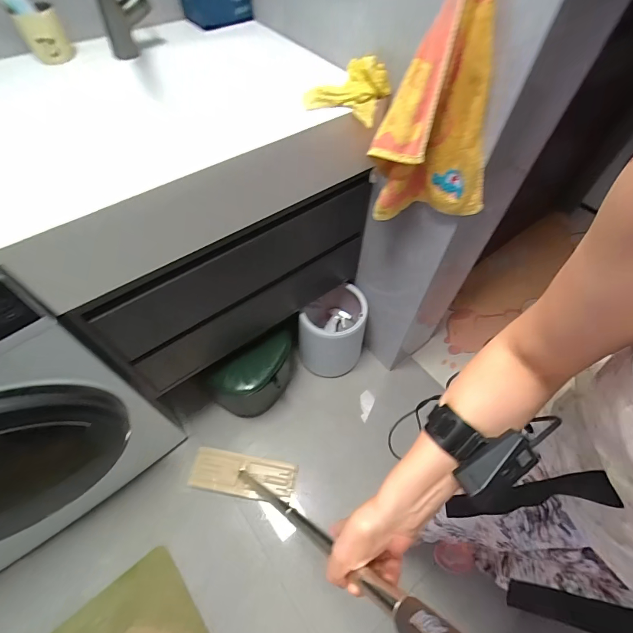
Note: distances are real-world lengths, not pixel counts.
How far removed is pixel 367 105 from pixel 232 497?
1.090 m

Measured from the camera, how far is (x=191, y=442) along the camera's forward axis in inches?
45.00

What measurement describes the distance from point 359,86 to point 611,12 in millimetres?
376

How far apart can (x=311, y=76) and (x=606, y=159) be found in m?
1.464

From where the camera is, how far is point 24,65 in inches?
44.45

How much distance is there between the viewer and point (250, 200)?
0.643 m

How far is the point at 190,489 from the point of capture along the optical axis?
104.2cm

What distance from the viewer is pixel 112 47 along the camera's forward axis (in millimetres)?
746

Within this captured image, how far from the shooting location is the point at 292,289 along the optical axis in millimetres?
1097

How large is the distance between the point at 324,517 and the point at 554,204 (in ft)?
5.619

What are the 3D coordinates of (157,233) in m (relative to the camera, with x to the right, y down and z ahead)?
(-0.261, -0.137, 0.563)

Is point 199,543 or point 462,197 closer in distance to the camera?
point 462,197

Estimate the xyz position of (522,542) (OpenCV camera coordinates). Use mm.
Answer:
(293, 322, 487)

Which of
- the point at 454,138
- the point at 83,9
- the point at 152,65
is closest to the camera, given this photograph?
the point at 454,138

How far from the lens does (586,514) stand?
358 mm

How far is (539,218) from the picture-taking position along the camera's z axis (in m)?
1.675

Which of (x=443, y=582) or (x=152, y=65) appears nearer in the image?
(x=152, y=65)

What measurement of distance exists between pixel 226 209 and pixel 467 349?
1100mm

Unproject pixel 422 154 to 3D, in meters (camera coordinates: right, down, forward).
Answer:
(0.180, -0.276, 0.582)

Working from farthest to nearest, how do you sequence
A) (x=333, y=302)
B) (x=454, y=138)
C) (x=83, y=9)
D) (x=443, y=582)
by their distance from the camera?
(x=333, y=302)
(x=443, y=582)
(x=83, y=9)
(x=454, y=138)

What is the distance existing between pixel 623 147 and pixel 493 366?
1.793 meters

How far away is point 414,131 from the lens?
1.877ft

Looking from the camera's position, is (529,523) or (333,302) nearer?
(529,523)
